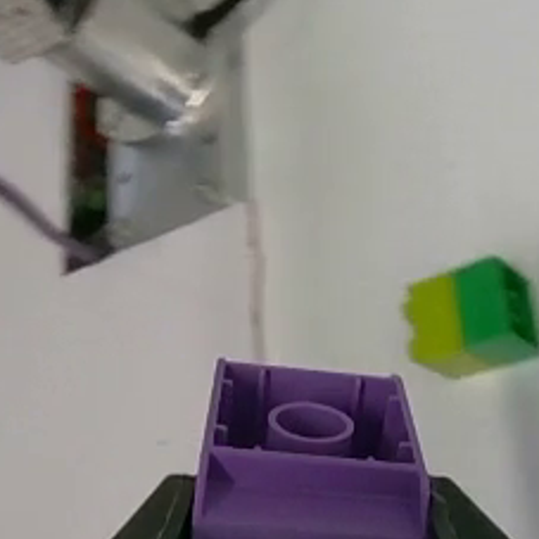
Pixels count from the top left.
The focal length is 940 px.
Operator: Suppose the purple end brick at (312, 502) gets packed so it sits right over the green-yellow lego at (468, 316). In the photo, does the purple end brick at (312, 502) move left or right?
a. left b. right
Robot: b
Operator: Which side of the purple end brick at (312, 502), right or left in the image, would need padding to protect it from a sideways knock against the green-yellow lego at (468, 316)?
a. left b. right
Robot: b
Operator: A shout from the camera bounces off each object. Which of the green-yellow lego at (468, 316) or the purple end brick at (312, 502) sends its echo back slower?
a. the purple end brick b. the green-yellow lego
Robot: b
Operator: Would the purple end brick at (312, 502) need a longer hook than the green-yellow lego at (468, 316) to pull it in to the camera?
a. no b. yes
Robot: a
